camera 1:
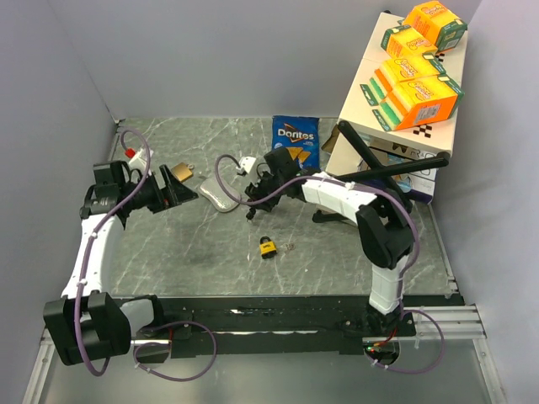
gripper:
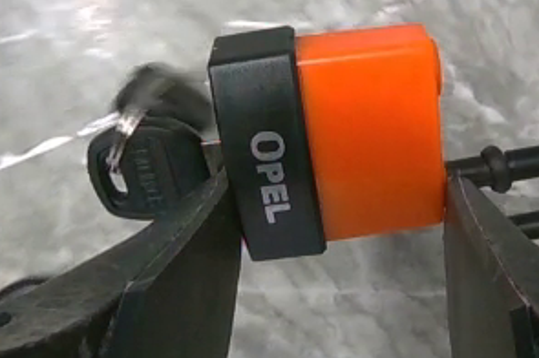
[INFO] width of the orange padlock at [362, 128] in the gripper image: 0.024 m.
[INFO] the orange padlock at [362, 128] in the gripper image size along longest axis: 0.040 m.
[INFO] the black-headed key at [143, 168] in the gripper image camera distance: 0.142 m.
